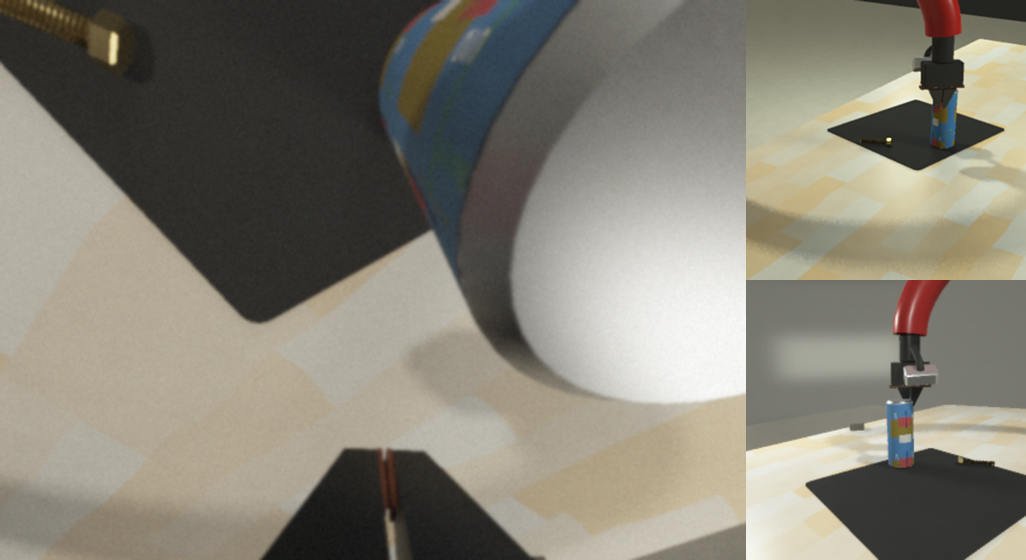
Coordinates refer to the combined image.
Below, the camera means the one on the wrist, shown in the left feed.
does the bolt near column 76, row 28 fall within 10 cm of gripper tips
no
